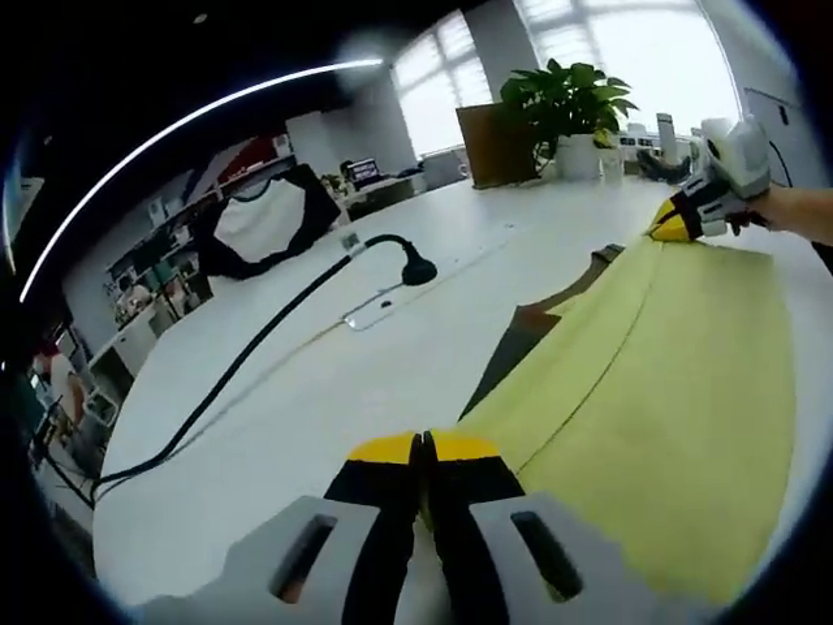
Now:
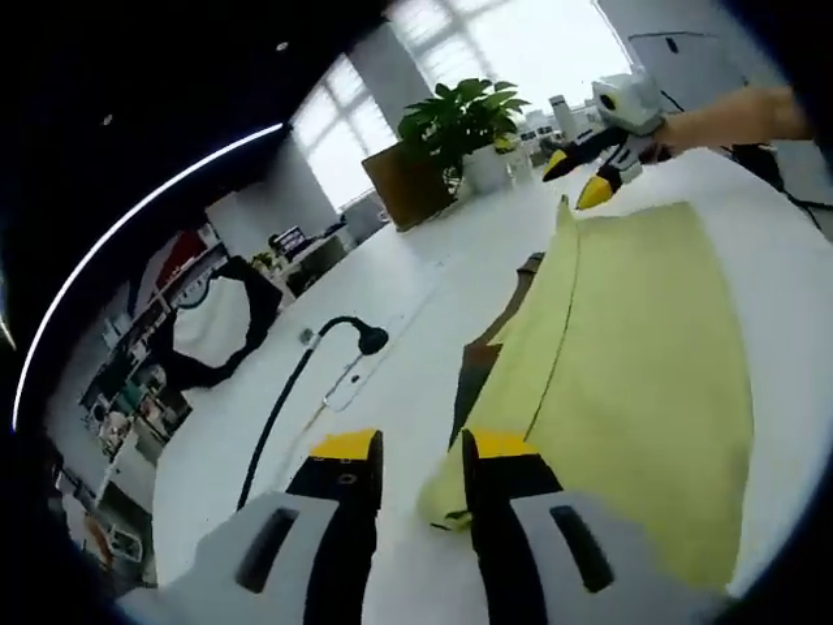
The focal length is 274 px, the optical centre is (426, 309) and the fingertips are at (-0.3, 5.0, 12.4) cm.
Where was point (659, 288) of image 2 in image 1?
[728, 331]
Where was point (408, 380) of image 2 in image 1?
[443, 322]
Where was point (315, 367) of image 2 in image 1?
[346, 281]
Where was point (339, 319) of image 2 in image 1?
[390, 237]
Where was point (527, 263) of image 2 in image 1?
[604, 250]
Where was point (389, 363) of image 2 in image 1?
[429, 300]
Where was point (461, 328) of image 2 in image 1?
[517, 289]
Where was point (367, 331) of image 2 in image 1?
[416, 260]
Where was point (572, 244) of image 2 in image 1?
[654, 252]
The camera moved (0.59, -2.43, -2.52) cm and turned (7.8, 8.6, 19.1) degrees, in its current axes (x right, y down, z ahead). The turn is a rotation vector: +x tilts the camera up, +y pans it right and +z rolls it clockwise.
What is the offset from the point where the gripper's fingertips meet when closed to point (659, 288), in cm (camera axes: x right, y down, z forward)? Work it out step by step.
Match in image 1: (728, 331)
Lens distortion: too large to triangulate
Depth: about 15.9 cm
Right of the camera: about 18.6 cm
Down from the camera: about -1.6 cm
Offset = (right, down, depth) - fingertips = (18.6, -1.6, 15.9) - (-0.3, 5.0, 12.4) = (18.9, -6.6, 3.5) cm
Would closing now pinch that exact spot? no
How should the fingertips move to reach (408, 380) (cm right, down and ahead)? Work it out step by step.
Match in image 1: (443, 322)
Lens distortion: too large to triangulate
Depth: about 23.6 cm
Right of the camera: about -1.6 cm
Down from the camera: about 6.3 cm
Offset = (right, down, depth) - fingertips = (-1.6, 6.3, 23.6) - (-0.3, 5.0, 12.4) = (-1.3, 1.3, 11.2) cm
Would closing now pinch that exact spot? no
